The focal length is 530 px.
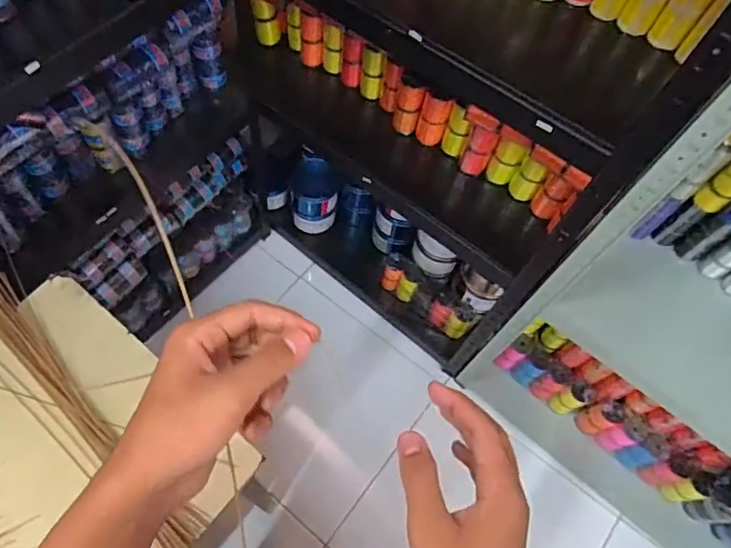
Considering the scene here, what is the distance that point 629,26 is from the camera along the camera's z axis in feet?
2.561

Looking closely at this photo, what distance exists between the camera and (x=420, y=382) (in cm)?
151.2

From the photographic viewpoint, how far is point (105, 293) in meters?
1.099

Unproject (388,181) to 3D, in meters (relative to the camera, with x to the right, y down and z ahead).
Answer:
(0.045, -0.204, 1.189)

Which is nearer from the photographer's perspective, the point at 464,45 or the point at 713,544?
the point at 464,45

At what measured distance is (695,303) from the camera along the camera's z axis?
3.376 feet

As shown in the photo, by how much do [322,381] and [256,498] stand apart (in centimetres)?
39.9

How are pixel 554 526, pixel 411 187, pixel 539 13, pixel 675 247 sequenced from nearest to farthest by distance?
1. pixel 539 13
2. pixel 675 247
3. pixel 411 187
4. pixel 554 526

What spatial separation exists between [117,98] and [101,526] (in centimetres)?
81.6

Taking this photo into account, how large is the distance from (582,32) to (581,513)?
1.090 m

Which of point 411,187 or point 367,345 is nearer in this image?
point 411,187

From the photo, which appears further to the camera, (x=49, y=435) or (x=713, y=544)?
(x=713, y=544)

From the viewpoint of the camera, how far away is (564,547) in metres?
1.353

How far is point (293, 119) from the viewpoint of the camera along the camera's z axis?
123.3cm

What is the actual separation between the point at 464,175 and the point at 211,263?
2.454 feet

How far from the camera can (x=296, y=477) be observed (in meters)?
1.331

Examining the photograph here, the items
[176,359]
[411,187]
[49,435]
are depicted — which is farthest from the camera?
[411,187]

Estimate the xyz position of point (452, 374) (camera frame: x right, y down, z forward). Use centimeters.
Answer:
(21.8, 26.2, 142.5)

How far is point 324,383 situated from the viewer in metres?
1.551

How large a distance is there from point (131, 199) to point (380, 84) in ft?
1.871

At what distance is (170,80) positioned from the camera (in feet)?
3.243

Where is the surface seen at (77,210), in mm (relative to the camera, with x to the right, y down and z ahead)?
(-596, -132, 1038)

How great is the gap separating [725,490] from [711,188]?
0.694 metres
